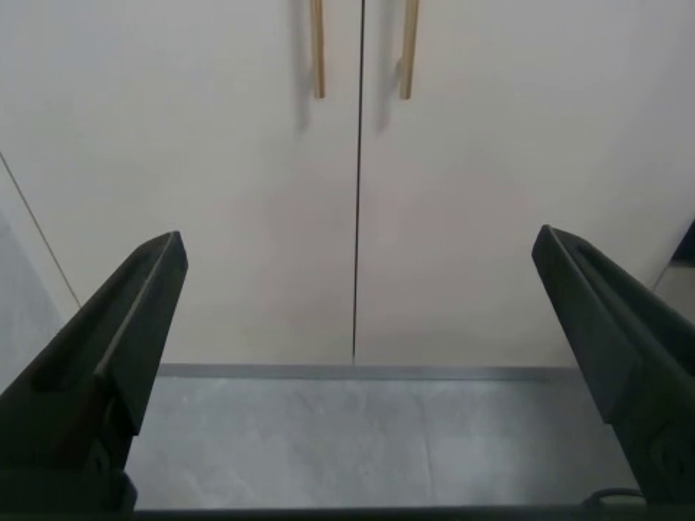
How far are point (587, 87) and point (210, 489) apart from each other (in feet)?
2.50

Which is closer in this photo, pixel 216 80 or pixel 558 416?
pixel 216 80

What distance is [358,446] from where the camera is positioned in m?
0.80

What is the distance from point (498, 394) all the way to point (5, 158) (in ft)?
2.77

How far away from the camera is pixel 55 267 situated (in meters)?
0.62

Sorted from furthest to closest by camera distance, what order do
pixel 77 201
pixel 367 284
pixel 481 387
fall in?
pixel 481 387, pixel 367 284, pixel 77 201

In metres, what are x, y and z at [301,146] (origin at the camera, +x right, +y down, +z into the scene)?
(-0.050, -0.124, 0.508)

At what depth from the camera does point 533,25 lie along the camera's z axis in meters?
0.43

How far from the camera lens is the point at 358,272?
24.99 inches

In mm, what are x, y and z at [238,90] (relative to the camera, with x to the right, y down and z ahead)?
(-110, -170, 464)

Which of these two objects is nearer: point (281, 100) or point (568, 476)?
point (281, 100)

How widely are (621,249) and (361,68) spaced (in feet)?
1.36

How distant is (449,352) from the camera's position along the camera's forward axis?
0.75 metres

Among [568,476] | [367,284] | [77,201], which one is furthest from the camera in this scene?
[568,476]

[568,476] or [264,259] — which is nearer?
[264,259]

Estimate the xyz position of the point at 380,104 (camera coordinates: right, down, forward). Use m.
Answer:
(0.033, -0.158, 0.478)

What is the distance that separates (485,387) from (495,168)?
0.50 metres

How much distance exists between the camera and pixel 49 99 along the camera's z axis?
0.46m

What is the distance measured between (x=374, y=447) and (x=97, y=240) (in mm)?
549

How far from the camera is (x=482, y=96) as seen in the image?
1.557 feet

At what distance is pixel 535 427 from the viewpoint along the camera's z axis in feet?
2.71

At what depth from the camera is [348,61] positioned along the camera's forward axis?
0.45 m

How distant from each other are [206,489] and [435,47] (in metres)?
0.72
